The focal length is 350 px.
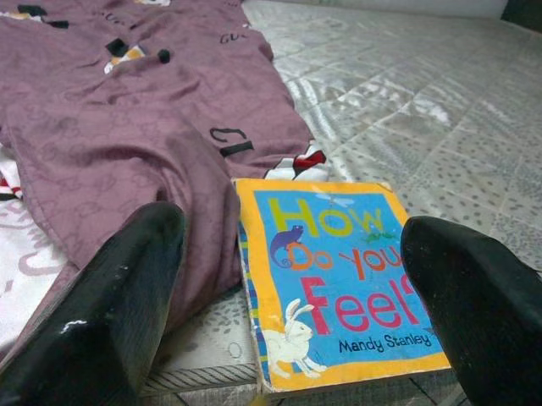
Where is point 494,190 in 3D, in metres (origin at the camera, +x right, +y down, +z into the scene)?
(0.254, -0.015, 0.396)

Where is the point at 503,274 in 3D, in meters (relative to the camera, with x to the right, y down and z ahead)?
(0.043, 0.013, 0.064)

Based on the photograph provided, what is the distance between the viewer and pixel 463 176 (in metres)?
0.414

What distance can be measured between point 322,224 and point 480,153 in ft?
1.004

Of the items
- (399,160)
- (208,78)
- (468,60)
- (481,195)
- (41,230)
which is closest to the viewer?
(41,230)

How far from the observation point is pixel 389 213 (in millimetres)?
322

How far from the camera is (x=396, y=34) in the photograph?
1.013 meters

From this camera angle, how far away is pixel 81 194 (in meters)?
0.194

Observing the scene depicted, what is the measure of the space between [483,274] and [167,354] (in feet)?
0.641

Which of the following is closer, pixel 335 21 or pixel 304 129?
pixel 304 129

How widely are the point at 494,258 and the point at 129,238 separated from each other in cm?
7.6

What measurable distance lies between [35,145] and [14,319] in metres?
0.113

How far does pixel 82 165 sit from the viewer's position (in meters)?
0.208

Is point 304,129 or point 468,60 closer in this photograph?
point 304,129

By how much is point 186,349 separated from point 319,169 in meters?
0.211

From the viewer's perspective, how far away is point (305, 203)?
0.309 m

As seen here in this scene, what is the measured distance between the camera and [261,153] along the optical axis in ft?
1.159

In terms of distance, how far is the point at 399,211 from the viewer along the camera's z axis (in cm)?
32.5

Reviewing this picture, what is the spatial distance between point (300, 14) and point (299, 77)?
58.2cm

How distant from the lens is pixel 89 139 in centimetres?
22.1

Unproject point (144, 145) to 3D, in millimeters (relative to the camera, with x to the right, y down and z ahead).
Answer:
(-80, -36, 212)

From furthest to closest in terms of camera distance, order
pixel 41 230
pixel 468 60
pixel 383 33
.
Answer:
pixel 383 33 > pixel 468 60 > pixel 41 230

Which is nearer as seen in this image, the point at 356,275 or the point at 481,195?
the point at 356,275
